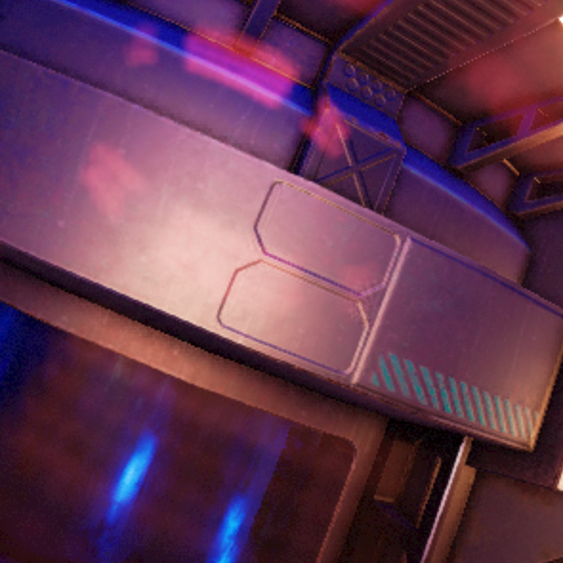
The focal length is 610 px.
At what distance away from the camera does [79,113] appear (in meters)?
2.14

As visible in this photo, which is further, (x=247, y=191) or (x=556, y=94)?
(x=556, y=94)

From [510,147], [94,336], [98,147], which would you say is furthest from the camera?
[510,147]

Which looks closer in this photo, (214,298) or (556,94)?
(214,298)

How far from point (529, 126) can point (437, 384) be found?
131cm

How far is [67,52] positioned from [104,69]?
17cm

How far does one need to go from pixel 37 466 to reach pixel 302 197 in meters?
1.77

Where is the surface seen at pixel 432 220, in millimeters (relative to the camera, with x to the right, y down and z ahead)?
(732, -325, 3069)

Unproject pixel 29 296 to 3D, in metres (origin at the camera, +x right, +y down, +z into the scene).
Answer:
(-1.12, 0.05, 2.70)

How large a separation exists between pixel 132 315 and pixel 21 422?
80 centimetres

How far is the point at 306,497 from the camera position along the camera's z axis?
11.2ft

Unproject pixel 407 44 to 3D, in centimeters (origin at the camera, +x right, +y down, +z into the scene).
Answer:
(55, -105, 258)

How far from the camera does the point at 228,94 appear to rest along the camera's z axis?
99.6 inches

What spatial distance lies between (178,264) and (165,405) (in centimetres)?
102

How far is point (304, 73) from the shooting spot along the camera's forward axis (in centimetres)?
279

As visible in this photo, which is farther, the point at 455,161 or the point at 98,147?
the point at 455,161

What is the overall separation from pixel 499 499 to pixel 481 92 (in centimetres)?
215

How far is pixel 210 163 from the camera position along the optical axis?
87.8 inches

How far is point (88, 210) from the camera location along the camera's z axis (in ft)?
7.12

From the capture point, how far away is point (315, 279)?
238 centimetres

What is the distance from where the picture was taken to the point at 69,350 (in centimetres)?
292

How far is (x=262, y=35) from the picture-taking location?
99.0 inches

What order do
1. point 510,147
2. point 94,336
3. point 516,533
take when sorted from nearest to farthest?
point 94,336 < point 510,147 < point 516,533
